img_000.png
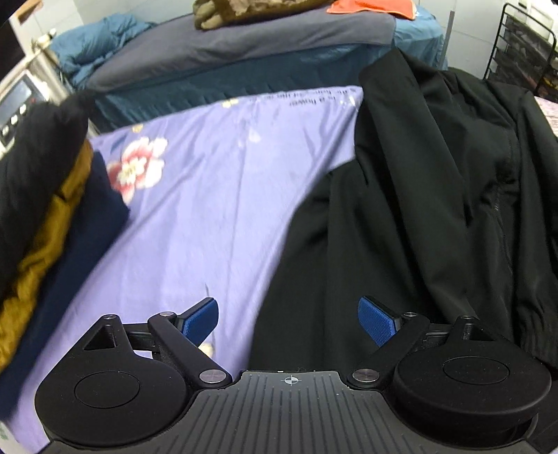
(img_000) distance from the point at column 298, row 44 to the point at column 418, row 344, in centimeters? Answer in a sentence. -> I get 87.1 cm.
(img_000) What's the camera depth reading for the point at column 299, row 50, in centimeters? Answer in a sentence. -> It's about 67.1 cm away.
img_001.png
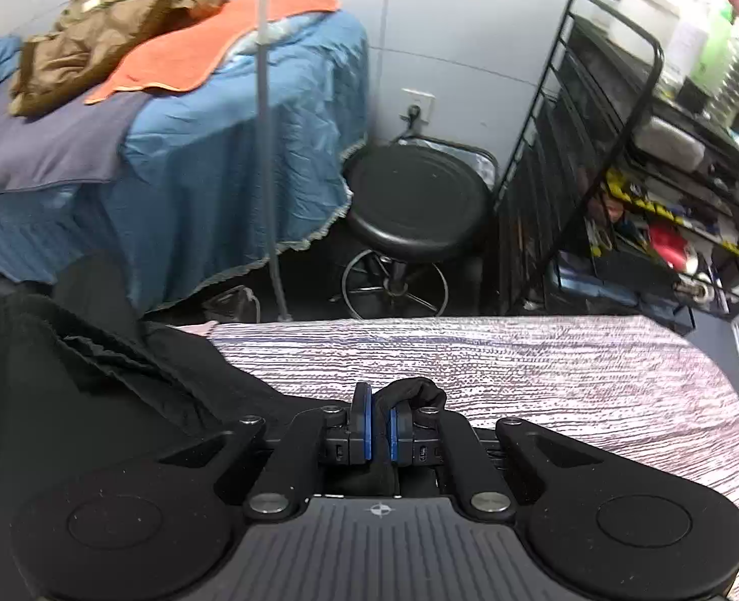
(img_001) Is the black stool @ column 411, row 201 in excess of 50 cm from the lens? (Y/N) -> Y.
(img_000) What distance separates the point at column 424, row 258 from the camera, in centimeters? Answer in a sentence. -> I'd say 22.2 cm.
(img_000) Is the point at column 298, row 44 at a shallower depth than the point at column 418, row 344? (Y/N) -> N.
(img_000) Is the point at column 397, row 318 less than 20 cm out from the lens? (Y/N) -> Y.
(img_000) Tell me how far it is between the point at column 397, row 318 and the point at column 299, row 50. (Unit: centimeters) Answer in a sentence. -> I get 84.5 cm.
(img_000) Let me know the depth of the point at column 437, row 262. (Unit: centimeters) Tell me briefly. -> Depth: 21.5 cm.
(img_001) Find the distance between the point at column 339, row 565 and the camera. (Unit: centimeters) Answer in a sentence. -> That's 4.4 cm.
